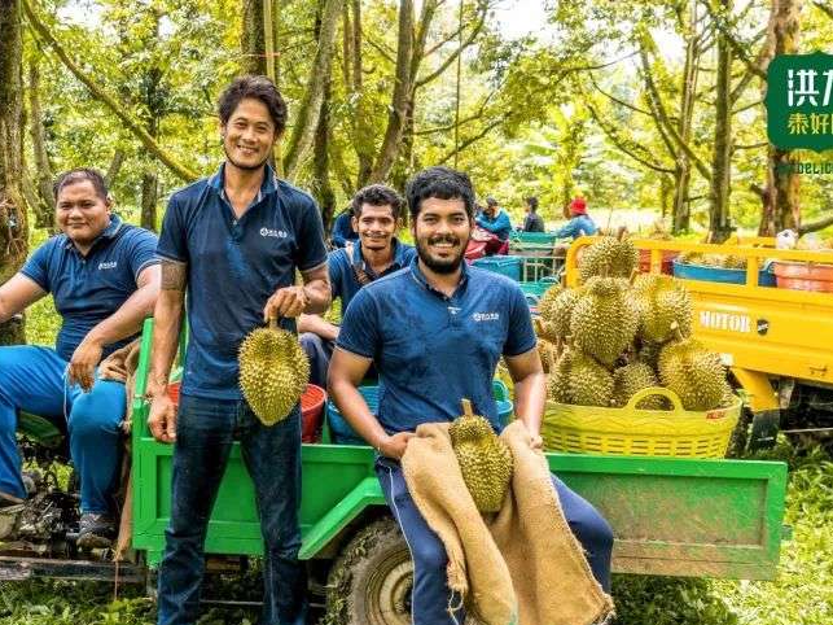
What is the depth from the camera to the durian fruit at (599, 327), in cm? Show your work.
Opposite edges: (605, 277), (605, 366)
Physical size across the line of sight ~ 37.2 cm
Size in the image = 366 - 277 = 89 px
Focal length ~ 1130 px
Distance from the camera = focal length * physical size / size in the image = 1130 * 37.2 / 89 = 472.3 cm
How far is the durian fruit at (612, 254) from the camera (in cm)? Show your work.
Opposite edges: (579, 259), (638, 259)
Physical size across the line of sight ~ 26.9 cm
Size in the image = 638 - 579 = 59 px
Distance from the camera = focal length * physical size / size in the image = 1130 * 26.9 / 59 = 515.2 cm
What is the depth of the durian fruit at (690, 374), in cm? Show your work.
Opposite edges: (657, 374), (727, 374)
Physical size across the line of sight ~ 28.6 cm
Size in the image = 727 - 657 = 70 px
Distance from the camera = focal length * physical size / size in the image = 1130 * 28.6 / 70 = 461.7 cm
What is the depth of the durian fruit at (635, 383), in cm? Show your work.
Opposite edges: (611, 402), (664, 402)
Physical size across the line of sight ~ 21.9 cm
Size in the image = 664 - 611 = 53 px
Distance from the camera = focal length * physical size / size in the image = 1130 * 21.9 / 53 = 466.9 cm
